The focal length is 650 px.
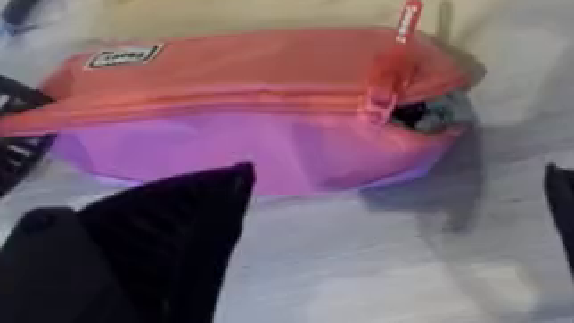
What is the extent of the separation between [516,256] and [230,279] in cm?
16.4

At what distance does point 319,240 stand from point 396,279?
0.05 metres

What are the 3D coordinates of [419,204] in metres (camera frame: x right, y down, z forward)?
(0.073, 0.024, 0.357)

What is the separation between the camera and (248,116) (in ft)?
0.96

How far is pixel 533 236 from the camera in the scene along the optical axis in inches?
13.38

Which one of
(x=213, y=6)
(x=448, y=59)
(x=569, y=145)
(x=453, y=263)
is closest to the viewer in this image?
(x=448, y=59)

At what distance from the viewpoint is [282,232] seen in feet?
1.25

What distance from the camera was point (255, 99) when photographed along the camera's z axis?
0.28 meters

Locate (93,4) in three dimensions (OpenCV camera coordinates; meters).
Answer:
(-0.112, -0.093, 0.402)

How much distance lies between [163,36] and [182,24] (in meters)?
0.01

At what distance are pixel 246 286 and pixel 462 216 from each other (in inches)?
5.19

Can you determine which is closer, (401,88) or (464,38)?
(401,88)

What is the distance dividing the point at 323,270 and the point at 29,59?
0.713 feet

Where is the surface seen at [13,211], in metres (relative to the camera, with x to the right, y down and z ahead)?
(-0.164, 0.029, 0.433)

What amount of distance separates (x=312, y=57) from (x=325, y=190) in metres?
0.07

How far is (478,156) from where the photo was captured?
344 mm

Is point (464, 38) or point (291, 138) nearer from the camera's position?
point (291, 138)

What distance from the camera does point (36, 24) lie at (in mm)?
415

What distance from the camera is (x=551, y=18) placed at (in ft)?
1.07

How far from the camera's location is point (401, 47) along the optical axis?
0.28 metres

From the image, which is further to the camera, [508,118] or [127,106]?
[508,118]

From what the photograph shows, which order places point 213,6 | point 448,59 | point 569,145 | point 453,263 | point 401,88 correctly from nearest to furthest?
1. point 401,88
2. point 448,59
3. point 569,145
4. point 453,263
5. point 213,6

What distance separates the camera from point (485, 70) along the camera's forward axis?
338mm
